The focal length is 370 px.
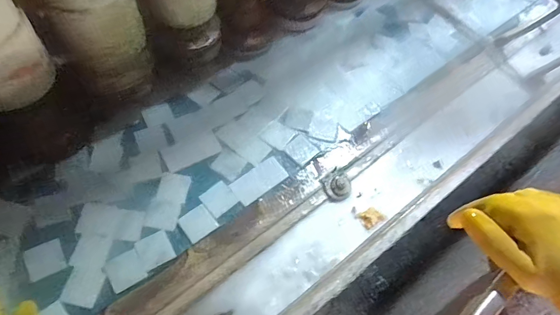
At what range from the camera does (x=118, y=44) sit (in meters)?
0.48

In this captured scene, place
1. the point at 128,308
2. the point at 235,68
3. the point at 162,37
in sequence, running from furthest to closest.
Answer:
the point at 235,68 → the point at 162,37 → the point at 128,308

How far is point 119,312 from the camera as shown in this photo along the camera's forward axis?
49.5 cm

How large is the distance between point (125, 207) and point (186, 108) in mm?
197

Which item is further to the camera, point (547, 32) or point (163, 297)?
point (547, 32)

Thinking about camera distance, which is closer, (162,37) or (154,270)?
(154,270)

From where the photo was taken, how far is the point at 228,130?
0.63 m

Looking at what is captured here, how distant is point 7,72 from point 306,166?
0.42 metres

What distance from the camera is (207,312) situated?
20.75 inches

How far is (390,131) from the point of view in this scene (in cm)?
67.7

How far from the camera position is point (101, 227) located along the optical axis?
53.7cm

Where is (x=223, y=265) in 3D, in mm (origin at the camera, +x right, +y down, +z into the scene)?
(-84, 158, 544)

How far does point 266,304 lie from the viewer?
54.2cm

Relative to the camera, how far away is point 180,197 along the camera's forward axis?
0.58 meters

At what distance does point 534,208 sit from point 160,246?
45.8 cm

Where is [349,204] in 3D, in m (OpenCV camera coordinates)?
(0.113, 0.078, 0.611)

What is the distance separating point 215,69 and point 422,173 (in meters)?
0.41

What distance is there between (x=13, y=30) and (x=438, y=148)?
64.3cm

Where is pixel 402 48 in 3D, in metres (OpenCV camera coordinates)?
(0.244, -0.218, 0.750)

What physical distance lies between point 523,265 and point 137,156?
0.52 metres

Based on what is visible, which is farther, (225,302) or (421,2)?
(421,2)

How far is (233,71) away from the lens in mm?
673

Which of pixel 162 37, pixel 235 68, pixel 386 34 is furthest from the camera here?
pixel 386 34
